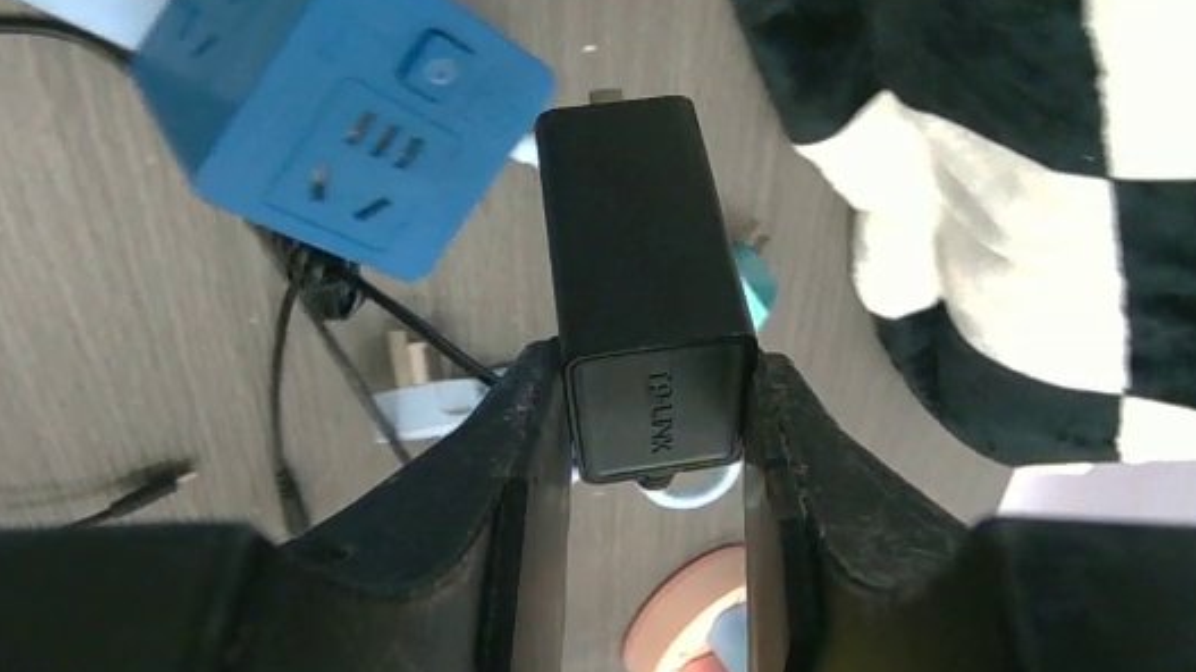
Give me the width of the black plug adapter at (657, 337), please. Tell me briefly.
Somewhere near 2.4cm.
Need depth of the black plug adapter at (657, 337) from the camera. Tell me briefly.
Around 12.5cm.
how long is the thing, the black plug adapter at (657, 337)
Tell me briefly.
5.6cm end to end.
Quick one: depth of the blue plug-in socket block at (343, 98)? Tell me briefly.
19.0cm or so.
